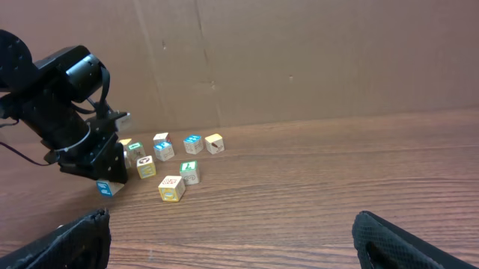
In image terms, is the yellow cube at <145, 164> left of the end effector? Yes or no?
Yes
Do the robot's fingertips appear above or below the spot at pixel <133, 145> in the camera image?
Below
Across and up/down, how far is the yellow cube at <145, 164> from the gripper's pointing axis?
Left 7.1 inches, down 7.1 inches
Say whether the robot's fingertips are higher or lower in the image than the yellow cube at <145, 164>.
Lower
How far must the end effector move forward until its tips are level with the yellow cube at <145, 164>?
13.0 inches
